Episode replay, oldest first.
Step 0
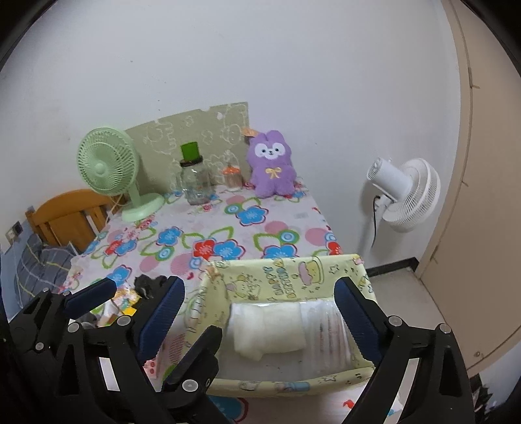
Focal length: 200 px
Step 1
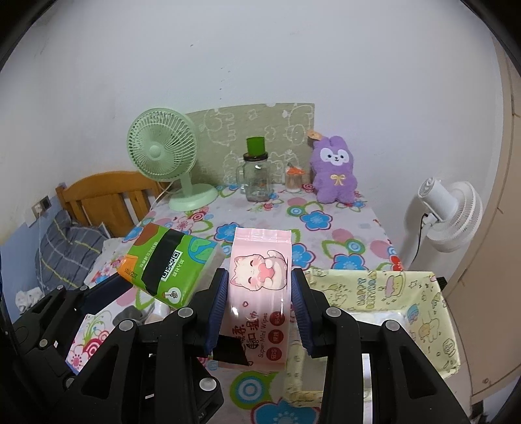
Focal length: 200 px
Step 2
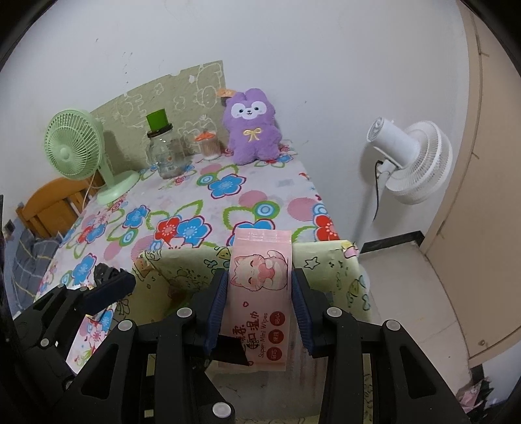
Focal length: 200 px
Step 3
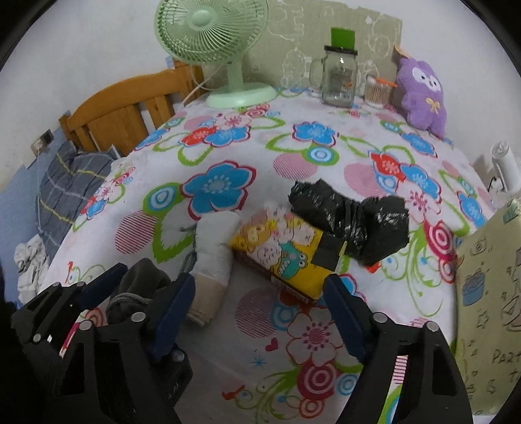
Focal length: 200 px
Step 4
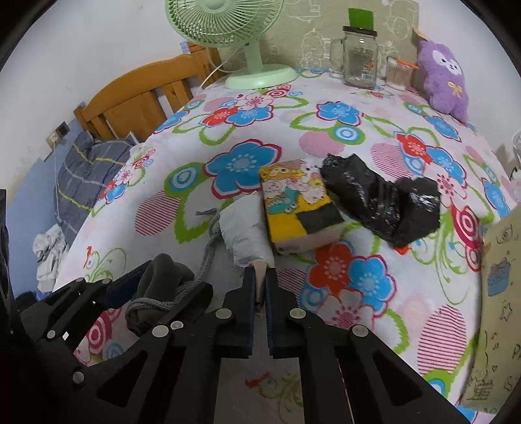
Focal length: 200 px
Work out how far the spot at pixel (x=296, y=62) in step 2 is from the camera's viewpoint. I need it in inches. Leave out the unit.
16.9
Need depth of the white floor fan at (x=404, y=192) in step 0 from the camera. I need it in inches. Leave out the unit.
21.5
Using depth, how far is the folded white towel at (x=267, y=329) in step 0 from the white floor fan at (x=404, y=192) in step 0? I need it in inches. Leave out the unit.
24.7
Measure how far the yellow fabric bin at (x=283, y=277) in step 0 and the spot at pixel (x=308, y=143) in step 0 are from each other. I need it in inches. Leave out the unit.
21.7
